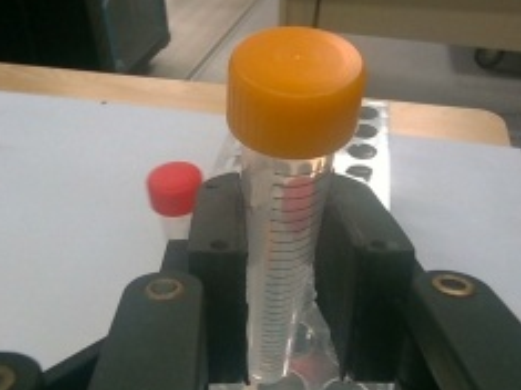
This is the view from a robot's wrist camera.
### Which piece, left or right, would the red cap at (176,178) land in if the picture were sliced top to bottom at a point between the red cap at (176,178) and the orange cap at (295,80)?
left

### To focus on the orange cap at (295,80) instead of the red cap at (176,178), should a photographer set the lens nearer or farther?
nearer

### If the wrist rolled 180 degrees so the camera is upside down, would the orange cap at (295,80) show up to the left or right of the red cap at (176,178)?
left

